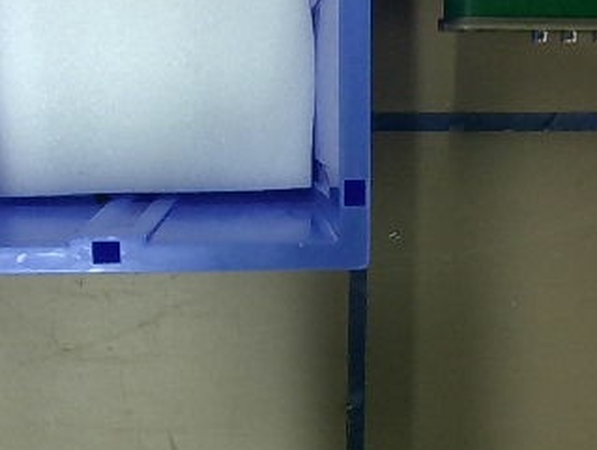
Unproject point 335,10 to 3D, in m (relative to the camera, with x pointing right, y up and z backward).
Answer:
(0.014, 0.080, -0.333)

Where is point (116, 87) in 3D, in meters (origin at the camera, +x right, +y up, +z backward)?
(-0.088, 0.066, -0.426)

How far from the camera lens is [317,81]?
42.8 cm

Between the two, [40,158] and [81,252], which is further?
[40,158]

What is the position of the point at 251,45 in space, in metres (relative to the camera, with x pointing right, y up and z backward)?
(-0.023, 0.086, -0.427)

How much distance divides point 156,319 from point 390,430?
0.148 m

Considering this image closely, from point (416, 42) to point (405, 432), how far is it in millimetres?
216

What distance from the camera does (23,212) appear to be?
0.419 meters

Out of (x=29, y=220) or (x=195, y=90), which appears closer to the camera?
(x=29, y=220)

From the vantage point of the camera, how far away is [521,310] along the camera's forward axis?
1.586ft

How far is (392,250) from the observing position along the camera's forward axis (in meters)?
0.476

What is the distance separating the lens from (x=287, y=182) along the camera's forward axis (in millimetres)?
435

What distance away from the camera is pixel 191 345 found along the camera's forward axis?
0.479 metres

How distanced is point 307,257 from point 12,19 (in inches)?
7.69

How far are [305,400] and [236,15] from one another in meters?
0.211

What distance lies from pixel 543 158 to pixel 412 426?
167 millimetres

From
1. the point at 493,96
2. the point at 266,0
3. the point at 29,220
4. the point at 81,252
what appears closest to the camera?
the point at 81,252

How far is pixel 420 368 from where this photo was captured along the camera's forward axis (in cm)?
48.6

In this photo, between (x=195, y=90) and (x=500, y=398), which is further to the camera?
(x=500, y=398)

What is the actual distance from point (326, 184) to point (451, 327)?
0.471 feet

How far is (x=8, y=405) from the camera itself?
0.480 m

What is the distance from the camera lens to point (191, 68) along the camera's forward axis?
42.6 cm

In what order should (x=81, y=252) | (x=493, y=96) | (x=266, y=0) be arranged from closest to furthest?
(x=81, y=252)
(x=266, y=0)
(x=493, y=96)
